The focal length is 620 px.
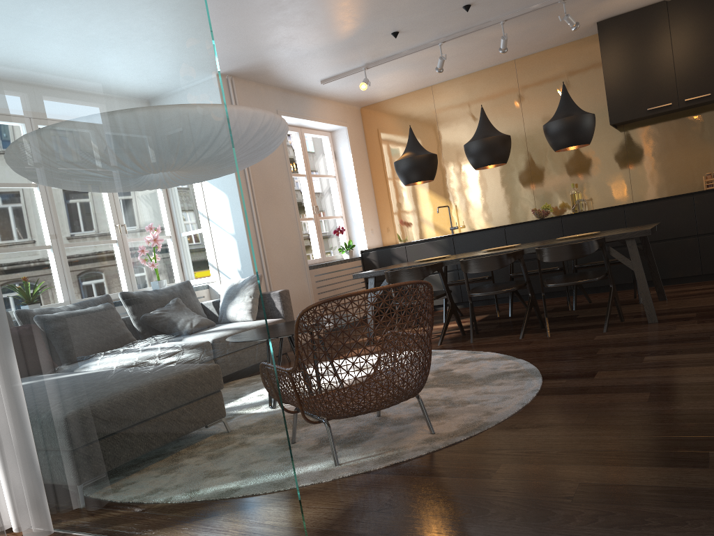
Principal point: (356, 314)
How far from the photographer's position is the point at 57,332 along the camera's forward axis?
219 centimetres

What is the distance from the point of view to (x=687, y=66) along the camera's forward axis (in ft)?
19.9

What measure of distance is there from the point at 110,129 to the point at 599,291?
5822 mm

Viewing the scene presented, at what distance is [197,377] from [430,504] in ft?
2.87

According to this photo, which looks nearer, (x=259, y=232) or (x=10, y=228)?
(x=10, y=228)

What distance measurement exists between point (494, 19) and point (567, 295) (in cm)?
267

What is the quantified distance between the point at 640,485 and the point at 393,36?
16.3 feet

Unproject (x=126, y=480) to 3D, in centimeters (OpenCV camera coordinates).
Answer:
(-80, 58, 214)

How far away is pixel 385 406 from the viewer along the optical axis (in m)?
2.61

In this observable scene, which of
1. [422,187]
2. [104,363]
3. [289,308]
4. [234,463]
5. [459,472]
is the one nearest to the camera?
[234,463]

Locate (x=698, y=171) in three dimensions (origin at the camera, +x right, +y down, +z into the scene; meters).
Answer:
(3.64, -1.52, 6.57)

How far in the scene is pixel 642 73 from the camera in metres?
6.25

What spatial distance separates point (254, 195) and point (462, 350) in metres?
2.78

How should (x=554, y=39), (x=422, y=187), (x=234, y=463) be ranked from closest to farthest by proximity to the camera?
1. (x=234, y=463)
2. (x=554, y=39)
3. (x=422, y=187)

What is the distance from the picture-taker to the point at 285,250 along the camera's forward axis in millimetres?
6615

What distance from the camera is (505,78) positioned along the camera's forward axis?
7.38m

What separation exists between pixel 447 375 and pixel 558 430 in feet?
4.49

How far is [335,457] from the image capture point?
2564 millimetres

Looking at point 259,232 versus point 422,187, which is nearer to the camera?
point 259,232

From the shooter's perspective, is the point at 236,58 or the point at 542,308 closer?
the point at 236,58

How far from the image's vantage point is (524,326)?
4.80 metres

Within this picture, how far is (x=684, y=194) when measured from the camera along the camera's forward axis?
605 cm

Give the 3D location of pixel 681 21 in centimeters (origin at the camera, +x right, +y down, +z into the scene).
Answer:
(317, -286, 602)
